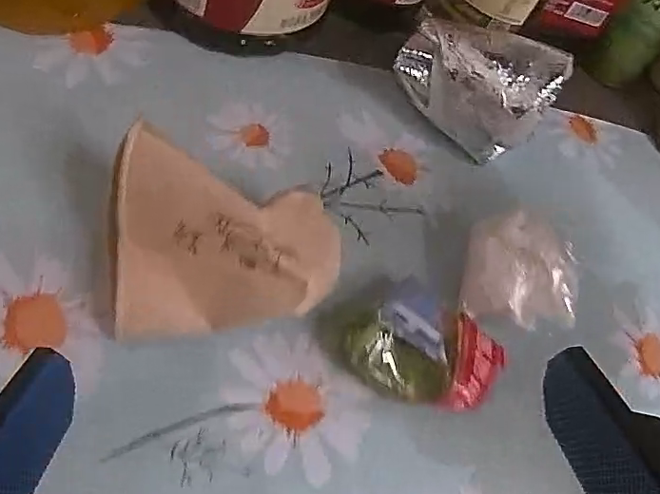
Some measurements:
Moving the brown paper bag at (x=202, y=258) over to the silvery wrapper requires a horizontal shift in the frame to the right.
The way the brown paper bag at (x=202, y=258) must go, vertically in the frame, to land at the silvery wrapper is up.
